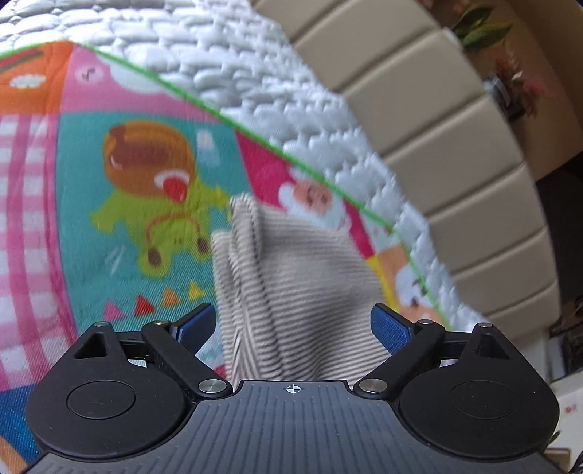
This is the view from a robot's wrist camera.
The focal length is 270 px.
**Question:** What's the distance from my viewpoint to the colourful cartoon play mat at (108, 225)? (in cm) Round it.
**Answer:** Approx. 16 centimeters

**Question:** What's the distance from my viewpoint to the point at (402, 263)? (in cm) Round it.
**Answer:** Approx. 44 centimeters

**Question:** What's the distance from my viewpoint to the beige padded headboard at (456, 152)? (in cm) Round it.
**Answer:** Approx. 51 centimeters

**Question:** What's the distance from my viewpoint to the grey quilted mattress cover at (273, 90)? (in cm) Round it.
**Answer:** Approx. 39 centimeters

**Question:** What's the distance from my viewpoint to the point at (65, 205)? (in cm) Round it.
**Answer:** Approx. 14 centimeters

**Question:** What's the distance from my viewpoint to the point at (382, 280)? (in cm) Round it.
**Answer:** Approx. 38 centimeters

